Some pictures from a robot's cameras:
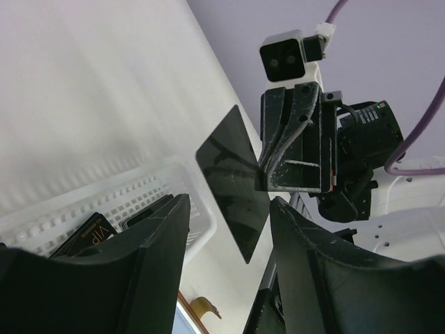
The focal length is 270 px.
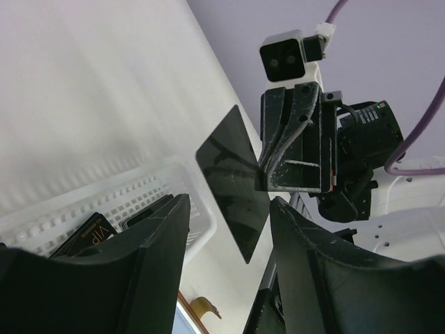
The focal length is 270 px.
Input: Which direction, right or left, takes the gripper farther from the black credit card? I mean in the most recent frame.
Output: right
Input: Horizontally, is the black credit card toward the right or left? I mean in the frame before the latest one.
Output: left
